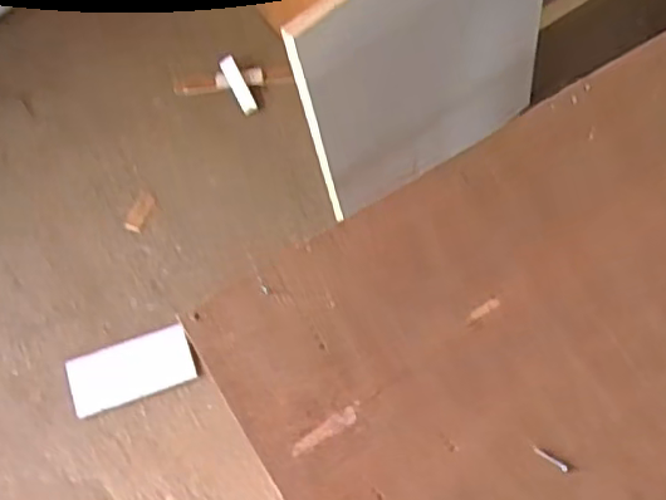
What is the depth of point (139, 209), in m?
1.339
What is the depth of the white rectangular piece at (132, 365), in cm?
123.4
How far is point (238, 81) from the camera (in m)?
1.429
